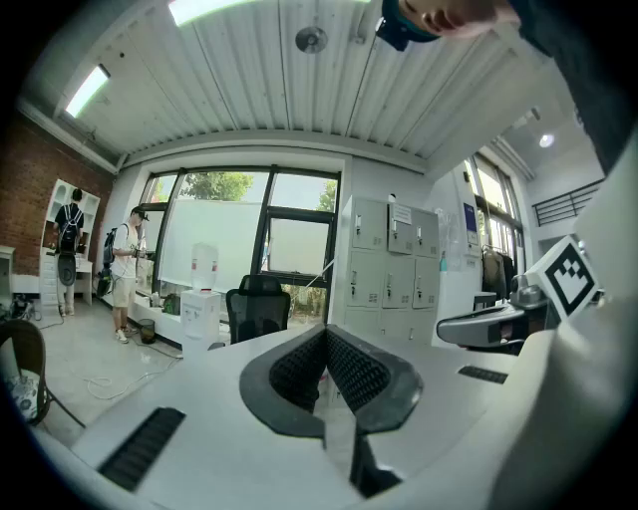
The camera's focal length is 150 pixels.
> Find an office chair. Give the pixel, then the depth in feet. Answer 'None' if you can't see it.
(257, 309), 3.6 ft
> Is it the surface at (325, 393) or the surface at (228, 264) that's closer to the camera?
The surface at (325, 393) is closer.
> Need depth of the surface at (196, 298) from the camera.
3.6 ft, roughly.
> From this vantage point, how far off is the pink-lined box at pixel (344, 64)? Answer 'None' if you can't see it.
None
